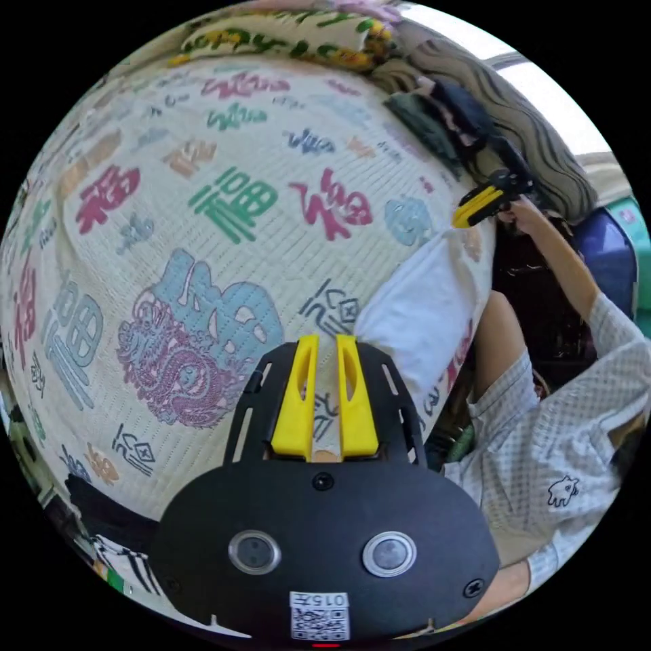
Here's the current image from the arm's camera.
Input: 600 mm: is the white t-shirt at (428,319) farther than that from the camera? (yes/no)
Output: no
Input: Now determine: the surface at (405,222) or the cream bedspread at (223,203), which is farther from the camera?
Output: surface at (405,222)
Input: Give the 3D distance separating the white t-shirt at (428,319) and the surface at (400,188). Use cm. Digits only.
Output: 28.6
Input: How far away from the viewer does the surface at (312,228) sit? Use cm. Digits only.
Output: 24.7
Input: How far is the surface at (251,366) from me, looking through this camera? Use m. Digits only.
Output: 0.216
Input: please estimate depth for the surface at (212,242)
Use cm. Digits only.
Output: 19.7
